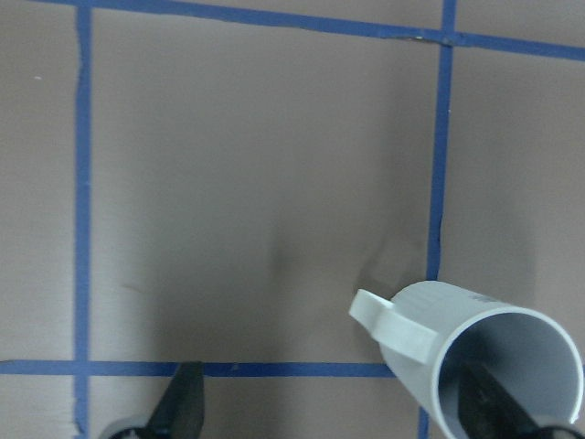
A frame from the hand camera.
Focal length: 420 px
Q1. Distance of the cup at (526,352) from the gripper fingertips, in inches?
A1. 6.0 in.

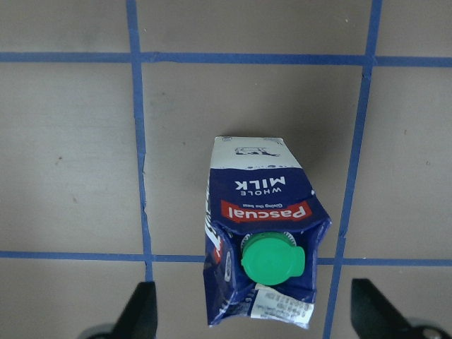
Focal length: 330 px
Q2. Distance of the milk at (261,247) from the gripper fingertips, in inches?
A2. 1.1 in.

